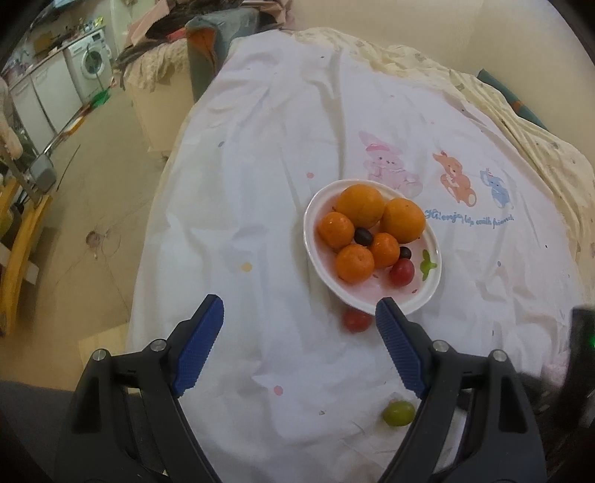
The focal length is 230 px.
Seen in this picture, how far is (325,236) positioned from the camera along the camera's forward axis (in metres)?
0.260

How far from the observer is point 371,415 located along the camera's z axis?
174 millimetres

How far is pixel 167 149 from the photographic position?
31.93 inches

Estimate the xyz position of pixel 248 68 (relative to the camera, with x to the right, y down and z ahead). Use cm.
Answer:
(-10.8, -36.6, 38.7)

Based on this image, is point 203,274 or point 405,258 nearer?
point 203,274

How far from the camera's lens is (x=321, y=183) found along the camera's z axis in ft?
1.047

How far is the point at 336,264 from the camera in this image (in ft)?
0.822

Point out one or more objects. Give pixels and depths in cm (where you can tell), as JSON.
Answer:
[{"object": "washing machine", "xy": [90, 59]}, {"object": "red cherry tomato", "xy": [402, 271], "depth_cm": 25.6}, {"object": "round table", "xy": [237, 208], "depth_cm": 25.0}, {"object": "white oval plate", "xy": [431, 293], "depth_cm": 24.4}, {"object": "green grape", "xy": [399, 413], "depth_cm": 16.2}, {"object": "floor", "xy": [93, 223]}]

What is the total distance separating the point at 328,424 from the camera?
0.537 ft

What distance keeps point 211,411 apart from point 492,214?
1.861 ft

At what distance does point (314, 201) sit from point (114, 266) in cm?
86.3

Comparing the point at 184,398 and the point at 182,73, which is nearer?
the point at 184,398

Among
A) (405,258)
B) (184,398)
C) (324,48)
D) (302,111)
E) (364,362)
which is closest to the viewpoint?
(184,398)

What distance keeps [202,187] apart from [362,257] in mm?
211

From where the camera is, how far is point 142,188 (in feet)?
2.806

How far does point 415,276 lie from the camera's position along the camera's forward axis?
277 mm

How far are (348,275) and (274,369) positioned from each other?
124 millimetres

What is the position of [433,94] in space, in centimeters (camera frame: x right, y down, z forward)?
(49.1, -52.7, 60.7)
